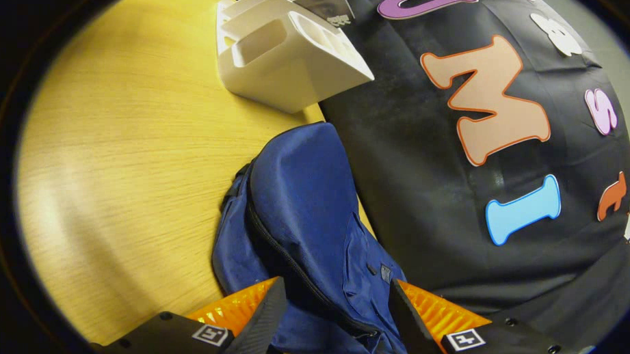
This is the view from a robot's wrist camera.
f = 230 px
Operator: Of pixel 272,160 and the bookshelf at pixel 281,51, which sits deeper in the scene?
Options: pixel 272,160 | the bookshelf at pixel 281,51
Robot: the bookshelf at pixel 281,51
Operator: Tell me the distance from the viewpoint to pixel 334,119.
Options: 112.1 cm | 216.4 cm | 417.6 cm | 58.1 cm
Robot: 58.1 cm
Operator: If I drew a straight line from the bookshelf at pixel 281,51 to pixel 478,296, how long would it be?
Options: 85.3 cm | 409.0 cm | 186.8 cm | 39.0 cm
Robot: 85.3 cm
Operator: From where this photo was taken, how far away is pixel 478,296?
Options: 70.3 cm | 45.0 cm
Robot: 45.0 cm
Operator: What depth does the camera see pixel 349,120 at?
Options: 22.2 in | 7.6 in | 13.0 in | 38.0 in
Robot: 22.2 in
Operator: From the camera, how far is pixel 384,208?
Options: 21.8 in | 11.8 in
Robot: 21.8 in
